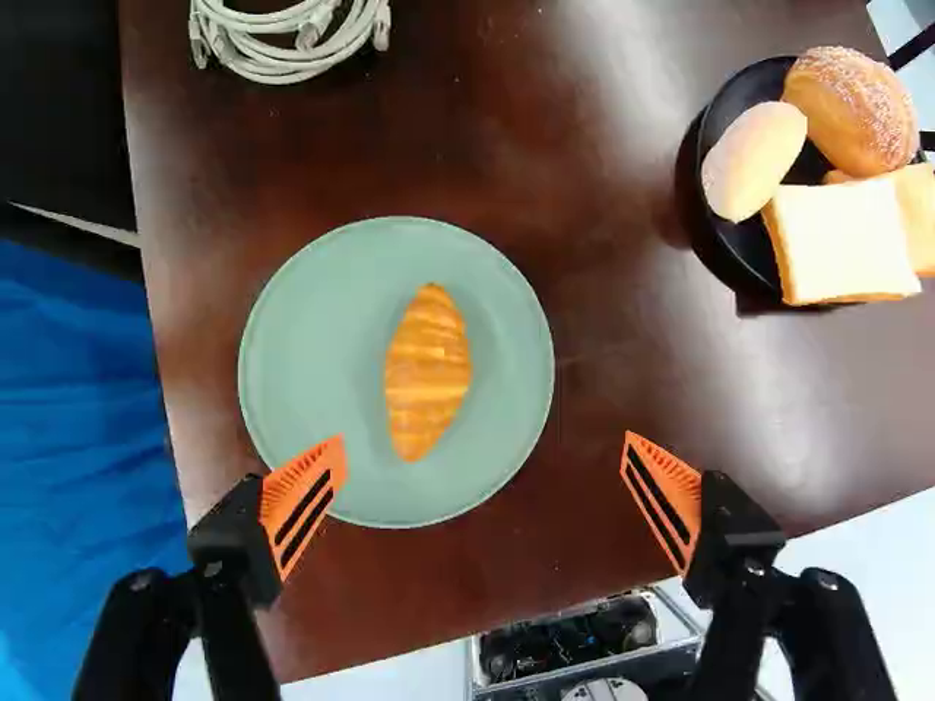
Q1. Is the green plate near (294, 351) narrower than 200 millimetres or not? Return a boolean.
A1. False

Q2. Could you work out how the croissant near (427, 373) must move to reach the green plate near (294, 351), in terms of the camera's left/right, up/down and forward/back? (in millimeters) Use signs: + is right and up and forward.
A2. [-118, +18, +33]

